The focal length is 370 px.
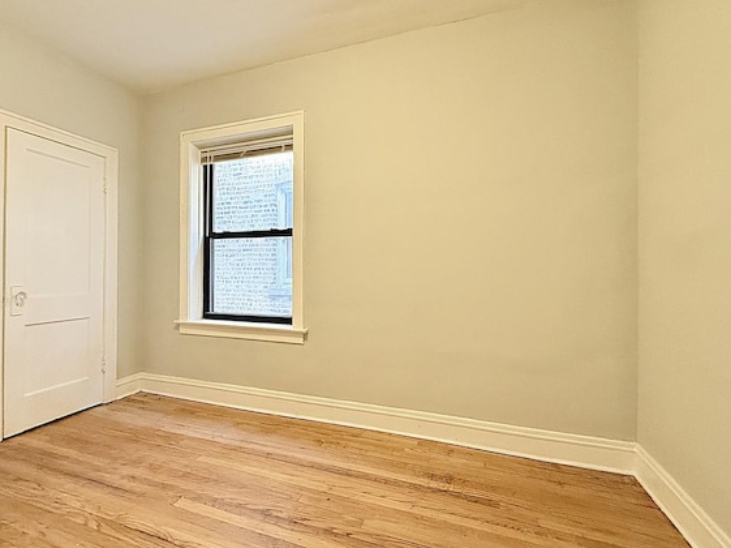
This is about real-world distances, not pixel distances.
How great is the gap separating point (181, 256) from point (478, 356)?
98.7 inches

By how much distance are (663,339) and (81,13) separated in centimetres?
376

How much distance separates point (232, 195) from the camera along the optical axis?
316cm

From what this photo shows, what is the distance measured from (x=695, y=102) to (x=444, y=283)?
1.42 metres

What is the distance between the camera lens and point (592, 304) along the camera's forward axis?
2170mm

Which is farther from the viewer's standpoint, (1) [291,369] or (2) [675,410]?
(1) [291,369]

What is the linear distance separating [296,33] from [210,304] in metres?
2.26

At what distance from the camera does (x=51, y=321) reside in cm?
252

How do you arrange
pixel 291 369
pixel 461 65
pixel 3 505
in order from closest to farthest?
pixel 3 505, pixel 461 65, pixel 291 369

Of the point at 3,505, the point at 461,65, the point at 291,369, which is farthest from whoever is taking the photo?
the point at 291,369

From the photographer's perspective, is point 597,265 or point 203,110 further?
point 203,110

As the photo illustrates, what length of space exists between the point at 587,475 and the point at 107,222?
147 inches

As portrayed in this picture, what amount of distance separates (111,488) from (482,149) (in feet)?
9.11

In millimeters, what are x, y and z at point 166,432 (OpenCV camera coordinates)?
(-1360, 1074, 2438)

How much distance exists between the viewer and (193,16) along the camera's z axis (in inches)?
88.2

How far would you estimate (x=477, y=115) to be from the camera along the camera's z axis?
234 centimetres

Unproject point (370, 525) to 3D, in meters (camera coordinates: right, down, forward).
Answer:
(0.02, 1.08, 1.60)

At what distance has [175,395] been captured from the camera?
3.13 metres

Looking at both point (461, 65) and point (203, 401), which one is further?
point (203, 401)

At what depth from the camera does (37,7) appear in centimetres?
211

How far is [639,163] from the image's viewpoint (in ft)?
6.83

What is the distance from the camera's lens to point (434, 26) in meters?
2.41

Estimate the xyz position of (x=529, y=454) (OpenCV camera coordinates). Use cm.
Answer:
(97, 108, 227)
